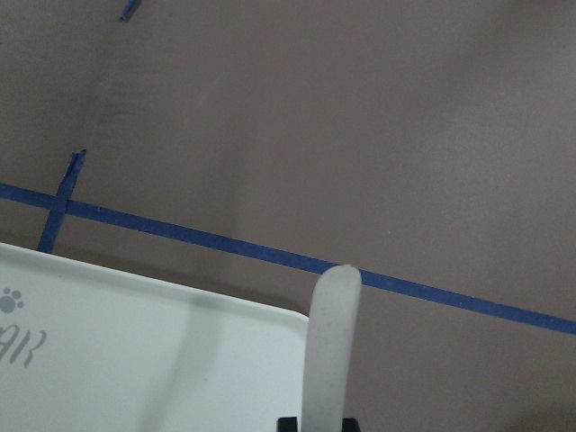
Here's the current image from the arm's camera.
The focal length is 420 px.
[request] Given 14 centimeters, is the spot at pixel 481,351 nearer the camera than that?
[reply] No.
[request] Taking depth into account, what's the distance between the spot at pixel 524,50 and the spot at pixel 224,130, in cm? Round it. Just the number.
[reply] 25
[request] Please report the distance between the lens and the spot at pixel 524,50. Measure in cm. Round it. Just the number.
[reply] 34
